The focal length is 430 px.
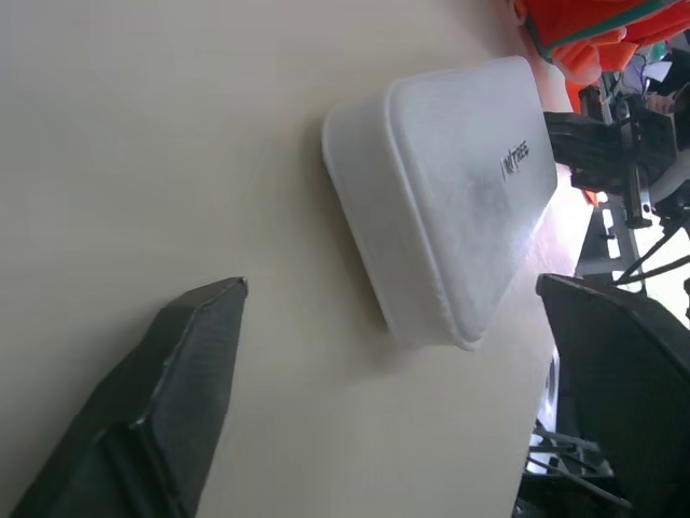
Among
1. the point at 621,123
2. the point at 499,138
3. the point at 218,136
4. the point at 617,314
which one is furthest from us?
the point at 621,123

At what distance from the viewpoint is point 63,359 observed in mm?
76

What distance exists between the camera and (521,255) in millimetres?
161

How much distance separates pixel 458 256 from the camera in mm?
118

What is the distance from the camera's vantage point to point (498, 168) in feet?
0.512

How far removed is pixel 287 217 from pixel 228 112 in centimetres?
3.0

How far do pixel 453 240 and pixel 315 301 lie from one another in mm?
42

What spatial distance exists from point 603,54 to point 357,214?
1.307 feet

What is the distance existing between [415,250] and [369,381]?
1.80 inches

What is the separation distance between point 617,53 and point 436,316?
0.395m

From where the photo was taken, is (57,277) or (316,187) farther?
(316,187)

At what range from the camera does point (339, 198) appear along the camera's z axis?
12.3 centimetres

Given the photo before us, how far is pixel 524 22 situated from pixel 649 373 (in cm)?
38.9

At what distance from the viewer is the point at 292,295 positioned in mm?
113

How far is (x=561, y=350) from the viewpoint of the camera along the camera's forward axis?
0.091m

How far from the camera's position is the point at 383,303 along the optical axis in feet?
0.419

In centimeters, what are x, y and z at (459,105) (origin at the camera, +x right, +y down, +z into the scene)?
(3.6, -4.9, 13.4)

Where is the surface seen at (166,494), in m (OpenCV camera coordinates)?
(-0.026, 0.034, 0.060)

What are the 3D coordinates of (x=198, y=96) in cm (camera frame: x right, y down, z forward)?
(-3.4, -3.9, 10.0)

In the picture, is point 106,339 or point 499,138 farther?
point 499,138

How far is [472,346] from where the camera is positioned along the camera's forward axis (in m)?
0.123

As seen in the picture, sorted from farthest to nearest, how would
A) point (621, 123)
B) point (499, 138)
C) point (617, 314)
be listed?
point (621, 123) > point (499, 138) > point (617, 314)
